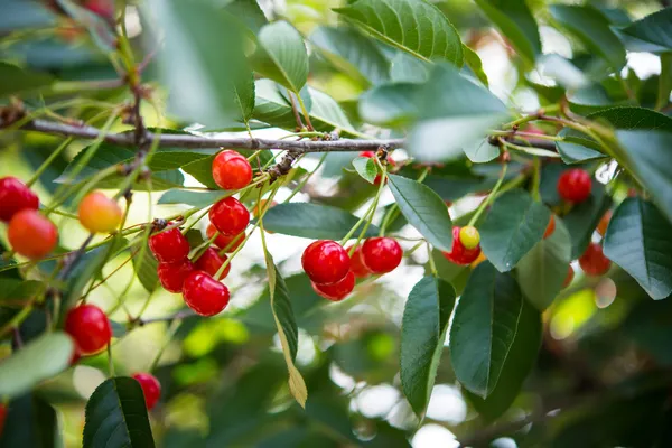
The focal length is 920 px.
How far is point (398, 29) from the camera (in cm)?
44.2
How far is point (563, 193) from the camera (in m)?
0.51
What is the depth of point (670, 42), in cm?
47.0
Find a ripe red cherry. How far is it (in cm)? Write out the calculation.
Location: (89, 328)
Edge pixels: (76, 307), (101, 350)
Size in the image = √((101 − 76)² + (350 − 307)²) = 50 px
Real size ≈ 2.0 cm
Depth = focal length × real size ÷ size in the image = 920 × 2.0 ÷ 50 = 36.8 cm
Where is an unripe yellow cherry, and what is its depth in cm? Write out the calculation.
Location: (100, 213)
Edge pixels: (82, 201), (118, 226)
Size in the image = √((118 − 82)² + (226 − 201)²) = 44 px
Real size ≈ 1.7 cm
Depth = focal length × real size ÷ size in the image = 920 × 1.7 ÷ 44 = 35.5 cm
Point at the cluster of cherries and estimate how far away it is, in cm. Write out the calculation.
Location: (347, 268)
Edge pixels: (306, 273), (402, 251)
Size in the image = √((402 − 306)² + (273 − 251)²) = 98 px
Real size ≈ 4.8 cm
Depth = focal length × real size ÷ size in the image = 920 × 4.8 ÷ 98 = 45.1 cm
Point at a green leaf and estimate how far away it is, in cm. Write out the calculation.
Location: (423, 338)
Edge pixels: (416, 413), (434, 277)
Size in the image = √((434 − 416)² + (413 − 277)²) = 137 px
Real size ≈ 6.4 cm
Depth = focal length × real size ÷ size in the image = 920 × 6.4 ÷ 137 = 43.0 cm
